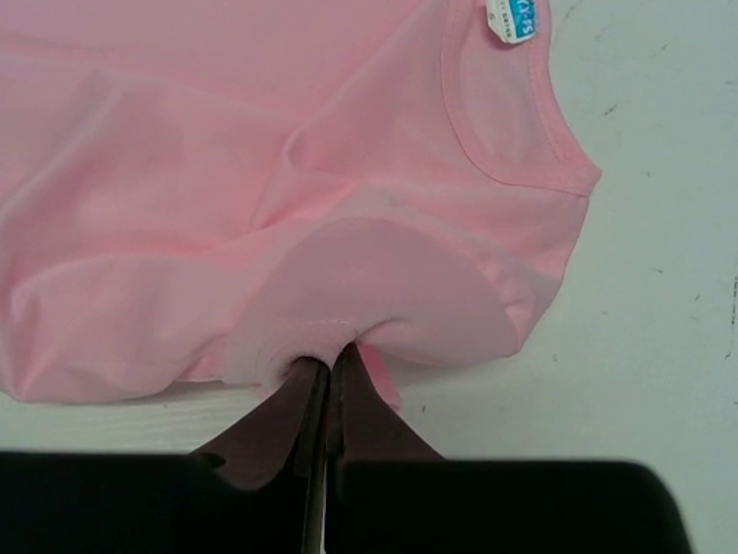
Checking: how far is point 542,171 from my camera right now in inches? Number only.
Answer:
11.6
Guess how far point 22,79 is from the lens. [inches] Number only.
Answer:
10.6
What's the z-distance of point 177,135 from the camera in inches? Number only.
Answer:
10.9
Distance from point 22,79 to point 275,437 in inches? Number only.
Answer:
10.4
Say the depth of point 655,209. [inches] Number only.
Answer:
12.3
